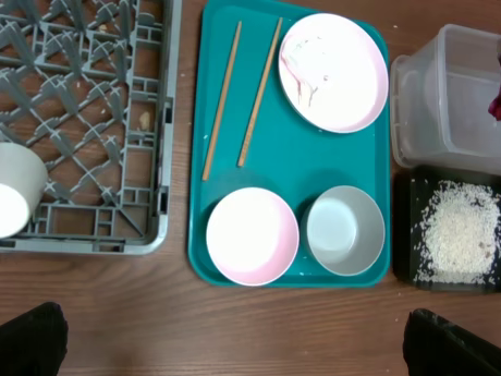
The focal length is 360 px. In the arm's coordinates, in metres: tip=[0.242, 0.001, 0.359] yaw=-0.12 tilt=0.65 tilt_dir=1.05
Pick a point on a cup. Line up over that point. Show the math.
Cup: pixel (3, 179)
Going straight down, the gripper lands at: (150, 260)
Error right in the picture ≈ -0.139 m
Error up in the picture ≈ 0.077 m
Picture right, in the arm's axes = (cos(yaw), sin(yaw)) = (cos(-0.12), sin(-0.12)) = (0.993, -0.120)
Picture up, in the arm's axes = (-sin(yaw), cos(yaw)) = (0.120, 0.993)
Move = error right * picture right + error up * picture up = -0.139 * (0.993, -0.120) + 0.077 * (0.120, 0.993) = (-0.129, 0.093) m
Target = tip + move = (0.242, 0.001) + (-0.129, 0.093) = (0.113, 0.094) m
Distance to move = sqrt((-0.129)^2 + 0.093^2) = 0.159 m
Already lined up (within 0.02 m)? 0.159 >= 0.02, so no
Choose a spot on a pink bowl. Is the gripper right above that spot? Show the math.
Pink bowl: pixel (253, 225)
Going straight down, the gripper lands at: (150, 260)
Error right in the picture ≈ 0.126 m
Error up in the picture ≈ 0.047 m
Picture right, in the arm's axes = (cos(yaw), sin(yaw)) = (cos(-0.12), sin(-0.12)) = (0.993, -0.120)
Picture up, in the arm's axes = (-sin(yaw), cos(yaw)) = (0.120, 0.993)
Move = error right * picture right + error up * picture up = 0.126 * (0.993, -0.120) + 0.047 * (0.120, 0.993) = (0.131, 0.032) m
Target = tip + move = (0.242, 0.001) + (0.131, 0.032) = (0.373, 0.033) m
Distance to move = sqrt(0.131^2 + 0.032^2) = 0.135 m
Lined up (within 0.02 m)? 0.135 >= 0.02, so no
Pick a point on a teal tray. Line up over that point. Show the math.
Teal tray: pixel (306, 159)
Going straight down, the gripper lands at: (150, 260)
Error right in the picture ≈ 0.216 m
Error up in the picture ≈ 0.146 m
Picture right, in the arm's axes = (cos(yaw), sin(yaw)) = (cos(-0.12), sin(-0.12)) = (0.993, -0.120)
Picture up, in the arm's axes = (-sin(yaw), cos(yaw)) = (0.120, 0.993)
Move = error right * picture right + error up * picture up = 0.216 * (0.993, -0.120) + 0.146 * (0.120, 0.993) = (0.232, 0.119) m
Target = tip + move = (0.242, 0.001) + (0.232, 0.119) = (0.474, 0.120) m
Distance to move = sqrt(0.232^2 + 0.119^2) = 0.261 m
Already lined up (within 0.02 m)? 0.261 >= 0.02, so no
